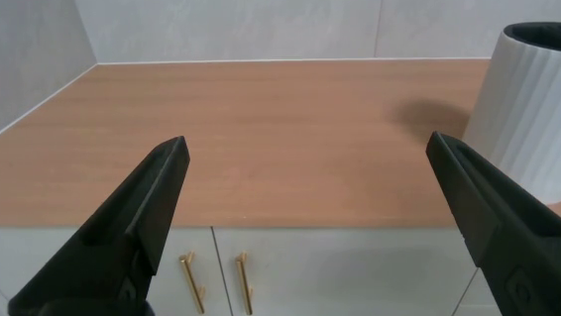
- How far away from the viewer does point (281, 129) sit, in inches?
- 23.5 in
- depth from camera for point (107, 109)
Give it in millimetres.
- 683 mm
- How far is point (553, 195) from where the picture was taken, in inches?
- 16.1 in
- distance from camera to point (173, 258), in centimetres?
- 46.8 cm
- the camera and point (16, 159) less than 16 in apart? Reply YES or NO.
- NO
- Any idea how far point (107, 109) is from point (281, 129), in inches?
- 15.0 in
